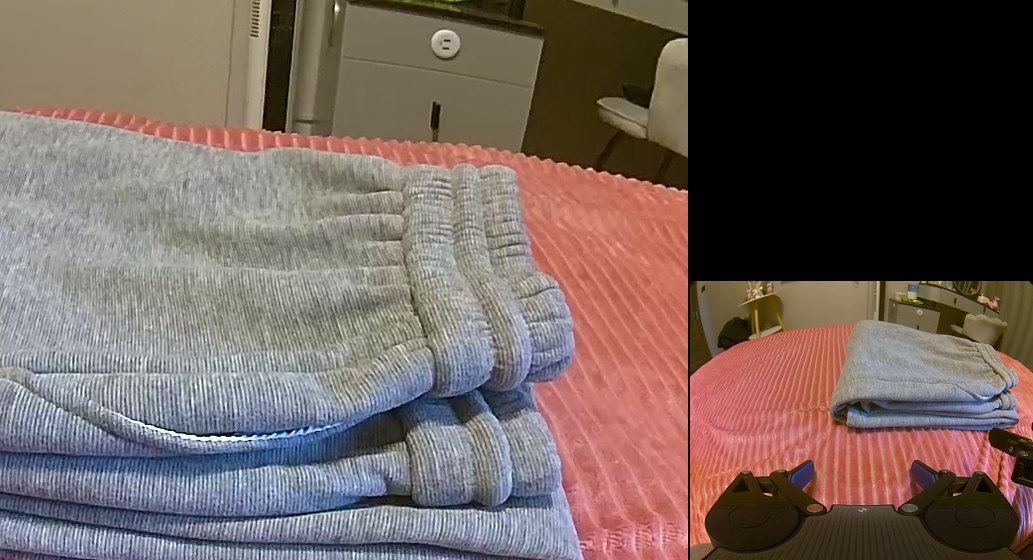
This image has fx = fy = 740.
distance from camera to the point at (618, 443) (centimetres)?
approx. 30.9 centimetres
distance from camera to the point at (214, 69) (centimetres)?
approx. 183.8 centimetres
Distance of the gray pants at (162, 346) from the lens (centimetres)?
approx. 25.6 centimetres
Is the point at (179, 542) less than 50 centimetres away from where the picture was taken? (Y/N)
Y
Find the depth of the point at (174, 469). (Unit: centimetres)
approx. 21.3 centimetres
